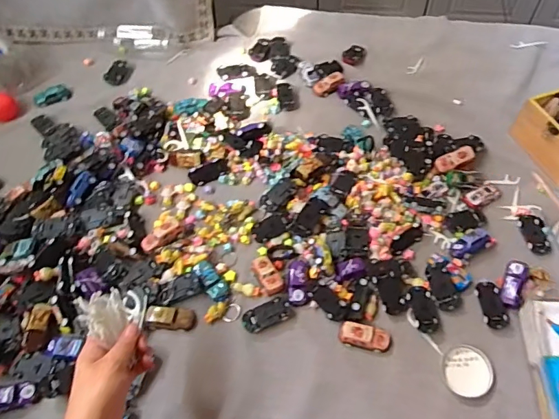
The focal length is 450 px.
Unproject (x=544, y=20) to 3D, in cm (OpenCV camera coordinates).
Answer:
(90.0, -64.2, 146.4)

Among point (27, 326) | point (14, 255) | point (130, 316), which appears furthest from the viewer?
point (14, 255)

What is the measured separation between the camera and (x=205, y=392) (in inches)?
22.07

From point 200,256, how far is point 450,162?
419 millimetres

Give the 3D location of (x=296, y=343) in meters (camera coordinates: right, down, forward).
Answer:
(0.022, 0.172, 0.577)

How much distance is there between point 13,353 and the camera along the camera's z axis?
23.50 inches

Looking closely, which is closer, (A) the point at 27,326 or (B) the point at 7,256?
(A) the point at 27,326

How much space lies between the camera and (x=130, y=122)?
31.33 inches

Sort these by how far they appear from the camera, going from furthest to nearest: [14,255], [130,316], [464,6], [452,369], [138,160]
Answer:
1. [464,6]
2. [138,160]
3. [14,255]
4. [452,369]
5. [130,316]

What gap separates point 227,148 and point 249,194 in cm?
9.4

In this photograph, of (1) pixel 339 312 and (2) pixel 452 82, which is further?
(2) pixel 452 82

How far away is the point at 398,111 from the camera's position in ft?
2.69

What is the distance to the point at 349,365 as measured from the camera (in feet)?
1.83

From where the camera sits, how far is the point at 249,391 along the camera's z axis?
0.55 meters

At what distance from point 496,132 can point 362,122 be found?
0.24 m

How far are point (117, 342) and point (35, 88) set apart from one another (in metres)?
0.64

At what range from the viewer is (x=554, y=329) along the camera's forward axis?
54.8 centimetres

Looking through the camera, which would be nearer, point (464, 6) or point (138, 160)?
point (138, 160)

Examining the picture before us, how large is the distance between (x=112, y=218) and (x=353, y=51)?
566mm

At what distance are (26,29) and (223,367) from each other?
0.85m

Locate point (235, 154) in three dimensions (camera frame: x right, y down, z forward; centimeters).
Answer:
(-7.3, -9.2, 76.3)

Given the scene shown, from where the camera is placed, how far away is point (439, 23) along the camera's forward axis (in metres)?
1.02

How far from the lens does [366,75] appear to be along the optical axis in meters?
0.88
